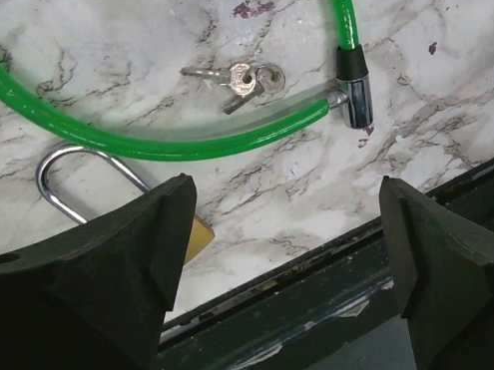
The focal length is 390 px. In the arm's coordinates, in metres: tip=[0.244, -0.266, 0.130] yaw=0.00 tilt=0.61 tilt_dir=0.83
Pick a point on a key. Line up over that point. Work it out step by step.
Key: pixel (238, 77)
Where the gripper would land: (215, 95)
Gap right in the image ~ 0.015 m
Gap up in the image ~ 0.011 m
Image right, in the arm's axes = (cos(yaw), sin(yaw)) = (cos(0.00), sin(0.00)) = (1.000, 0.000)
Image up, in the arm's axes = (-sin(yaw), cos(yaw)) = (0.000, 1.000)
Move = gap right * image right + gap up * image up = 0.015 * (1.000, 0.000) + 0.011 * (0.000, 1.000) = (0.015, 0.011) m
New position = tip + move = (0.244, -0.266) + (0.015, 0.011) = (0.259, -0.255) m
Length of the move = sqrt(0.015**2 + 0.011**2) = 0.019 m
Lined up before the move (within 0.02 m)? 0.019 < 0.02, so yes
